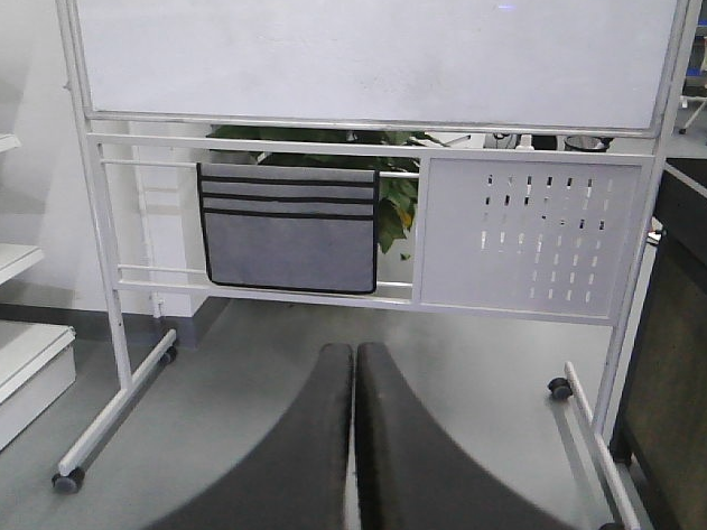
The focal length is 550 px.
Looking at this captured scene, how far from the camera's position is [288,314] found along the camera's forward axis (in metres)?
2.048

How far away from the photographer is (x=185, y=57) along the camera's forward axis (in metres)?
1.110

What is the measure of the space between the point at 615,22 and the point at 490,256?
50.3cm

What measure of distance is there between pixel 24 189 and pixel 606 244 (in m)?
1.602

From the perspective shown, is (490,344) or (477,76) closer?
(477,76)

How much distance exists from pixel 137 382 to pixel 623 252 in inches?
49.79

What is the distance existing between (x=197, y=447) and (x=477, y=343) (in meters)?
0.949

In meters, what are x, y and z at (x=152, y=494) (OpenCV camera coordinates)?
(-0.457, 0.524, 1.290)

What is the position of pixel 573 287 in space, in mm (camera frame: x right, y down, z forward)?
(477, 49, 1213)

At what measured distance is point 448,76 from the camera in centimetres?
106.4

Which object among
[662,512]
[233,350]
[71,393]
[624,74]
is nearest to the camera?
[624,74]

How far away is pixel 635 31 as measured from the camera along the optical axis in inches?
39.08

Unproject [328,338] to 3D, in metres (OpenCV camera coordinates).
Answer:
(-0.086, 0.254, 1.899)

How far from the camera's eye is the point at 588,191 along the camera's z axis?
112.2 centimetres

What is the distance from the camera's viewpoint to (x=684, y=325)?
106.5cm

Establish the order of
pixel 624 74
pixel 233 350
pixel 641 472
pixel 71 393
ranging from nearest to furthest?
pixel 624 74 → pixel 641 472 → pixel 71 393 → pixel 233 350

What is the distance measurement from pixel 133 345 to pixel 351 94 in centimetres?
118.8

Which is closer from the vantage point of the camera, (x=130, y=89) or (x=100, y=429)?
(x=130, y=89)

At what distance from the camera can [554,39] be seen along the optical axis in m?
1.015

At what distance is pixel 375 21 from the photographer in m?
1.039

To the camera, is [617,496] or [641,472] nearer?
[617,496]

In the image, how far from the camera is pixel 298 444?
79mm

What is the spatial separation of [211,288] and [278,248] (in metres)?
0.203
